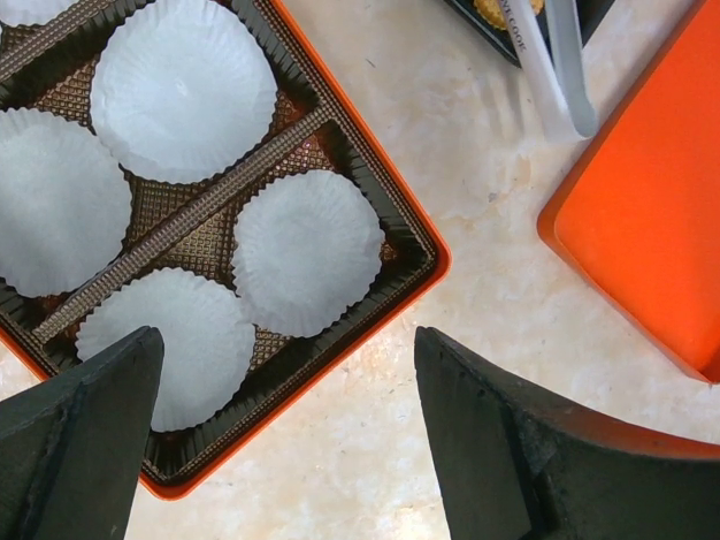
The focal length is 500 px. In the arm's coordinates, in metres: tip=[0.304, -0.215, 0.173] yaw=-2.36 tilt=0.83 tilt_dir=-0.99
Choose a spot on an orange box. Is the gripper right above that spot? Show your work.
Orange box: at (652, 219)
Where the gripper would land: (236, 293)
Gap right in the picture ≈ 0.302 m
Gap up in the picture ≈ 0.046 m
Picture right, in the arm's axes = (cos(yaw), sin(yaw)) = (cos(-2.36), sin(-2.36)) = (-0.710, -0.704)
Picture up, in the arm's axes = (-sin(yaw), cos(yaw)) = (0.704, -0.710)
Move = gap right * picture right + gap up * picture up = 0.302 * (-0.710, -0.704) + 0.046 * (0.704, -0.710) = (-0.182, -0.245) m
Target = tip + move = (0.304, -0.215) + (-0.182, -0.245) = (0.122, -0.460) m
Distance to move = sqrt((-0.182)^2 + (-0.245)^2) = 0.305 m
Lined up (within 0.02 m)? 0.305 >= 0.02, so no
